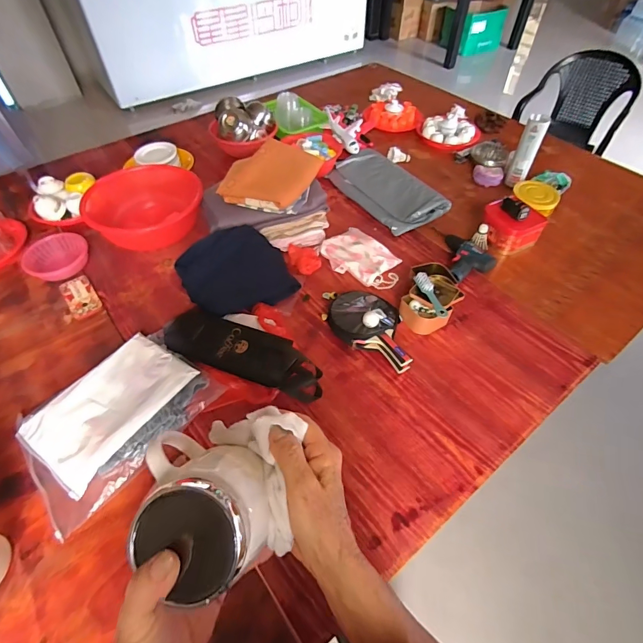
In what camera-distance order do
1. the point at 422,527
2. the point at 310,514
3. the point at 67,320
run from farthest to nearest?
the point at 67,320 > the point at 422,527 > the point at 310,514

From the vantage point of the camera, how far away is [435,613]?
4.271ft

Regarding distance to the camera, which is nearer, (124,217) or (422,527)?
(422,527)

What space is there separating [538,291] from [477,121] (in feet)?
3.233

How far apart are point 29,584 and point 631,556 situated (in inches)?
66.29

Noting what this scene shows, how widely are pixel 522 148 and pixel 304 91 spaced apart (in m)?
1.117

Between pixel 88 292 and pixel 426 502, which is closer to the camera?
pixel 426 502

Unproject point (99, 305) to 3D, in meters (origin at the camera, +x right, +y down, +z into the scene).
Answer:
(-0.595, -0.042, 1.043)

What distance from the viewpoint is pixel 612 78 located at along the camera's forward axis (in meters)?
1.807

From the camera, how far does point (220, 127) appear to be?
4.721 ft

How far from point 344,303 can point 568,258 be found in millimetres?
682

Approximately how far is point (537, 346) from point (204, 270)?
0.859 metres

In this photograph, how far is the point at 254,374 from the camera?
847 millimetres

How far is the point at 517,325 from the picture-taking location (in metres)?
1.012

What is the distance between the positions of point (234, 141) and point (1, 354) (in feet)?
3.299

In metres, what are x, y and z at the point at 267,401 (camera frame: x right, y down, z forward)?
(-0.116, 0.173, 0.837)

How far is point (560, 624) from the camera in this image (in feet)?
3.795

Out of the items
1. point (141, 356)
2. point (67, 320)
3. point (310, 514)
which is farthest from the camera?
point (67, 320)

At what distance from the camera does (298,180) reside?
3.717 ft

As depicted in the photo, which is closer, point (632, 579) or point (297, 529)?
point (297, 529)

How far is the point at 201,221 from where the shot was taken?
1223mm

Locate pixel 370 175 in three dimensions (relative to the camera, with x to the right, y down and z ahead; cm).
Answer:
(17.8, -52.3, 139.9)

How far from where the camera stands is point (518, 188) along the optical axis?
1236 millimetres
